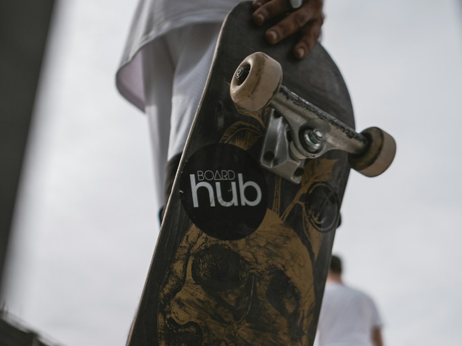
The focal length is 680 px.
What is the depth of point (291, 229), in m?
0.794
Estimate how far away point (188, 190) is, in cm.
73.8
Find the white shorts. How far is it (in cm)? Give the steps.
Location: (175, 88)
Opposite edges: (160, 207), (189, 26)
Size in the image = √((189 − 160)² + (207 − 26)²) = 183 px
Real size ≈ 25.6 cm
Distance from the camera = focal length × real size / size in the image = 680 × 25.6 / 183 = 95.1 cm
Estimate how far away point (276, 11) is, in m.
0.814
